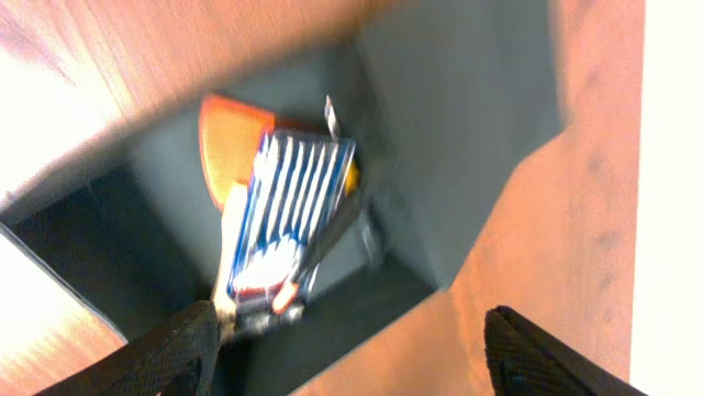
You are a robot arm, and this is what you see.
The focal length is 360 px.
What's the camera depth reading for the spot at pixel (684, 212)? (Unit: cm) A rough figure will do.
approximately 49 cm
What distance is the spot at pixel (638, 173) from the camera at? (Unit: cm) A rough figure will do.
approximately 49 cm
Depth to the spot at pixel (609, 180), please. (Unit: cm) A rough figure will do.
approximately 47 cm
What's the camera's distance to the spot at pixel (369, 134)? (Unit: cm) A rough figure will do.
approximately 24 cm
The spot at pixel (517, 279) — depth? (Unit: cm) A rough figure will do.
approximately 45 cm
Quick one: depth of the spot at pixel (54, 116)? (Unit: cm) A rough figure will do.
approximately 21 cm
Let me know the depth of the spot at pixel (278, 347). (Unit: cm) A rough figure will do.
approximately 29 cm
